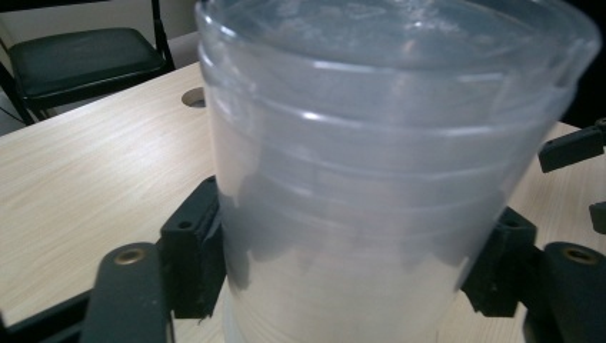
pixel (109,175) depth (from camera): 27.7 cm
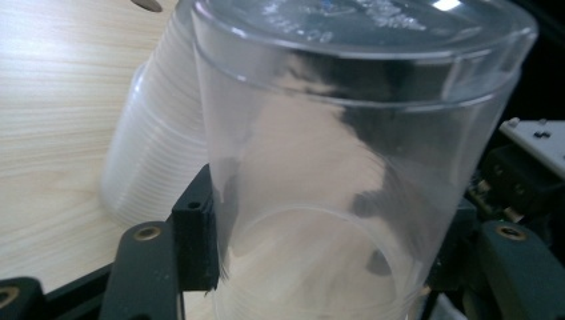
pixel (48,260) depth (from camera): 15.5 cm
